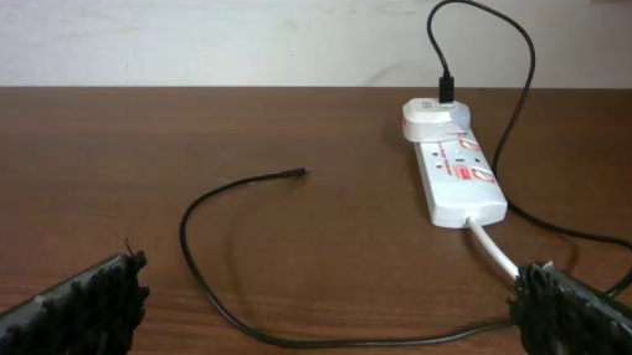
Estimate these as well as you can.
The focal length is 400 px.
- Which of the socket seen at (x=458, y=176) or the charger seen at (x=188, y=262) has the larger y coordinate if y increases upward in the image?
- the socket
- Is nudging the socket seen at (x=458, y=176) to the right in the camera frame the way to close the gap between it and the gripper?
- no
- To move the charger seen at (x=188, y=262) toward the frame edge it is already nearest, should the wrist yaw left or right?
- right
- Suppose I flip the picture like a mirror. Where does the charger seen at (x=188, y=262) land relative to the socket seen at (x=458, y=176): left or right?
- right
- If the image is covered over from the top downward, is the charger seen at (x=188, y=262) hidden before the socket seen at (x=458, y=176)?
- no
